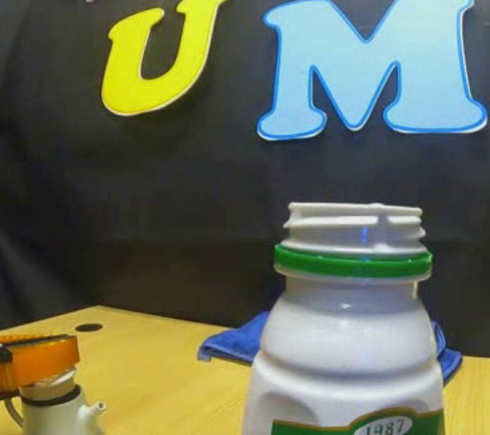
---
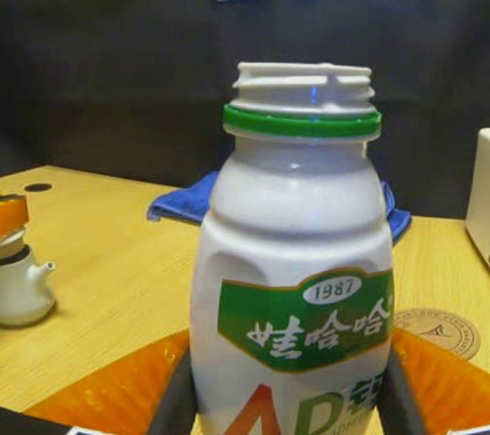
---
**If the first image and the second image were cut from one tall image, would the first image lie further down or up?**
Up

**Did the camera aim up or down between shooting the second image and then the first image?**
Up

